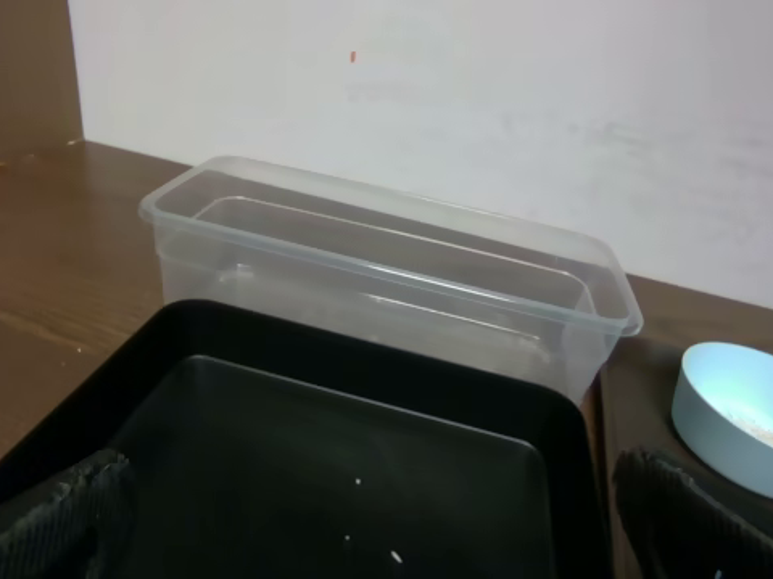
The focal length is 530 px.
Q1. Quick one: lateral offset from the jaws to the black bin at column 321, row 451? I need it in millimeters.
A1. 30mm left.

Q2. If the hand keeps moving straight where it points, how far until the fingertips are level with the black bin at column 321, row 451? I need it in millimeters.
A2. 166mm more.

Q3. Need the left-right offset of the bowl at column 772, row 420 wrt the fingertips. I need it in millimeters.
A3. 297mm right.

Q4. Depth estimate for the bowl at column 772, row 420, please. I need it in millimeters.
A4. Somewhere near 384mm.

